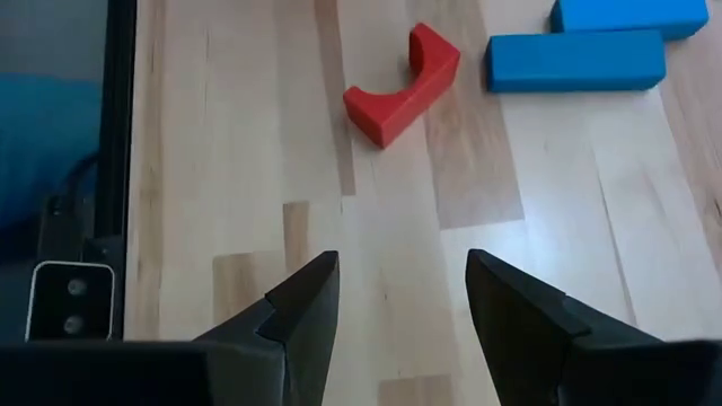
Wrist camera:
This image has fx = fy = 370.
In the gripper frame, how far must I translate up or down so I'm aligned with the blue block at 580,61? Reply in plain English.
Answer: In the tool frame, the up-or-down offset from the tool line to the blue block at 580,61 is 6.0 cm up.
what sideways move puts the gripper in line with the red angled block at 381,113? Reply in plain English.
Answer: The arm's lateral step to align the jaws with the red angled block at 381,113 is 0.3 cm left.
Horizontally speaking, is the blue block at 580,61 right of the tool tip? Answer yes or no.
Answer: yes
